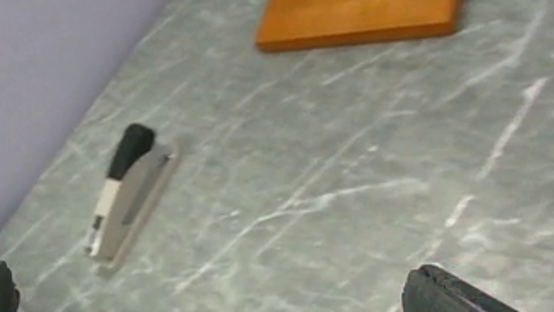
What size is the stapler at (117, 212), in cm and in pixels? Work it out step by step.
Physical size ≈ 13.8 cm
Endpoints: (94, 259), (155, 137)
Size in the image = √((155 - 94)² + (259 - 137)²) = 136 px
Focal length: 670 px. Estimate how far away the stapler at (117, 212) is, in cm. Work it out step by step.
Distance from the camera = focal length · physical size / size in the image = 670 · 13.8 / 136 = 68.0 cm
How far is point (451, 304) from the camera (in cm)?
12.2
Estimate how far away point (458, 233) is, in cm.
50.5
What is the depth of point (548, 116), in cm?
50.9
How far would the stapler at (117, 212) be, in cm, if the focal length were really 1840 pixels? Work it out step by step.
Distance from the camera = focal length · physical size / size in the image = 1840 · 13.8 / 136 = 186.7 cm
